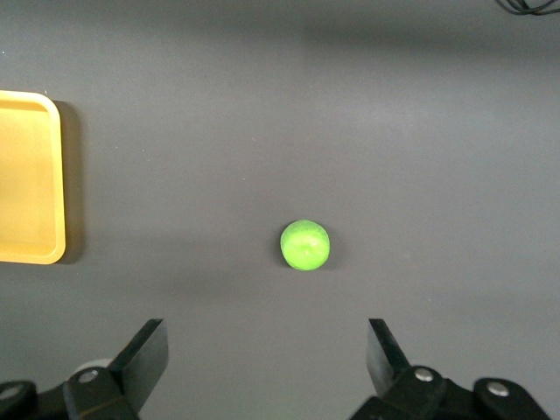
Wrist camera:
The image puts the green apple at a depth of 48.3 cm.
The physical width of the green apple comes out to 7.0 cm.
